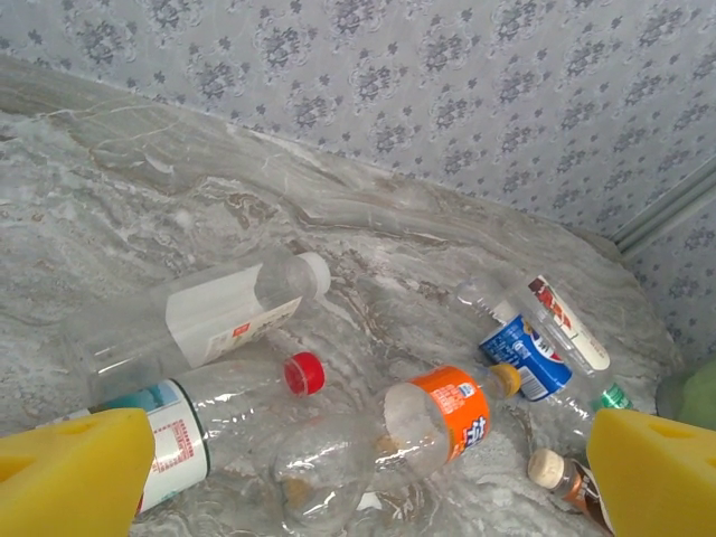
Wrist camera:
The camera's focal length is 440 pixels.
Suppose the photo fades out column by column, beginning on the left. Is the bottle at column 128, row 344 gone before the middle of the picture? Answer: Yes
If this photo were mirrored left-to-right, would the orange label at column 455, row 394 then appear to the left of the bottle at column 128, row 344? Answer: Yes
